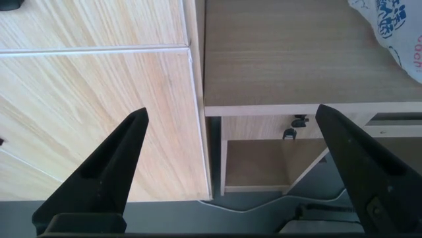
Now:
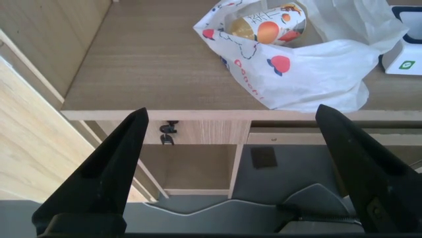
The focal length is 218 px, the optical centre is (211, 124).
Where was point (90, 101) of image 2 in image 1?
[232, 97]
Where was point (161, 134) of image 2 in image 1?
[287, 128]
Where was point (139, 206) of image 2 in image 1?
[193, 204]
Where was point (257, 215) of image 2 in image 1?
[314, 209]
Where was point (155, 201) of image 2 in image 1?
[212, 199]
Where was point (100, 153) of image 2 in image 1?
on the gripper
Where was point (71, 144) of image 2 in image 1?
[182, 141]
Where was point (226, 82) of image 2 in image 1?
[357, 76]
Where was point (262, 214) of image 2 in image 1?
[319, 209]
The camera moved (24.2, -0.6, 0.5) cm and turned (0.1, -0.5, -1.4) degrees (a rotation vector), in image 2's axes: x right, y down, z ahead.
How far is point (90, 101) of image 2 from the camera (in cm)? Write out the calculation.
Same point in image 1: (232, 97)
Lens distortion: small
With the camera's turn undone = (232, 97) rotated by (-0.1, 0.5, 1.4) degrees = (235, 98)
Shift in x = 235 − 90 = 145 px
Pixels from centre = 235 − 211 = 24 px
Depth = (focal length × move right − pixels from centre × move ahead) / shift = (218 × 24.2 − 24 × 0.5) / 145 = (5275.6 − 12) / 145 = 5263.6 / 145 = 36.3 cm
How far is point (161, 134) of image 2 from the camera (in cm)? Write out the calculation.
Same point in image 1: (287, 128)
Lens distortion: small
With the camera's turn undone = (287, 128) rotated by (-0.1, 0.5, 1.4) degrees = (289, 130)
Shift in x = 289 − 161 = 128 px
Pixels from centre = 289 − 211 = 78 px
Depth = (focal length × move right − pixels from centre × move ahead) / shift = (218 × 24.2 − 78 × 0.5) / 128 = (5275.6 − 39) / 128 = 5236.6 / 128 = 40.9 cm
